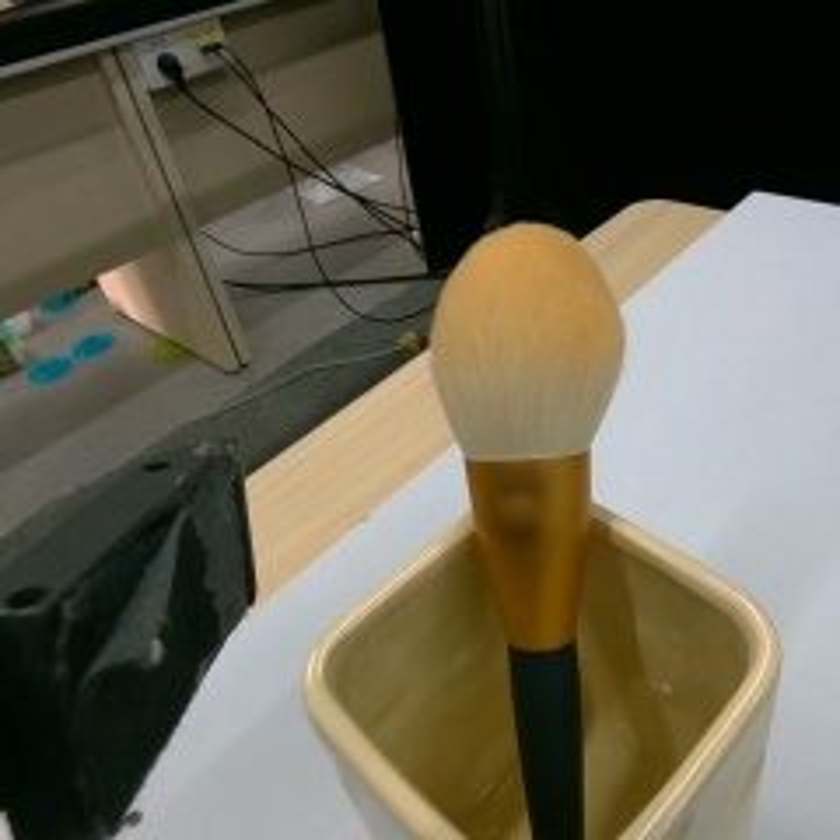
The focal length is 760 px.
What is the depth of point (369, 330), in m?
1.675
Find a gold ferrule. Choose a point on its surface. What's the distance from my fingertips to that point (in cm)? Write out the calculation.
Where the fingertips would meet: at (587, 463), depth ~ 11.2 cm
Gold ferrule: at (530, 495), depth ~ 16.9 cm
Ahead = object depth - fingertip depth = 16.9 - 11.2 = 5.7 cm
Right of the fingertips ~ -0.7 cm
Down from the fingertips ~ 1.0 cm
Distance = sqrt(ahead**2 + right**2 + down**2) = sqrt(5.7**2 + (-0.7)**2 + 1.0**2) = 5.8 cm
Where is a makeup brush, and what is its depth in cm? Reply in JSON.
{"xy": [526, 330], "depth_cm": 15.9}
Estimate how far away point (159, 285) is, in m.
1.608
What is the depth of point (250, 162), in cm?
148.0
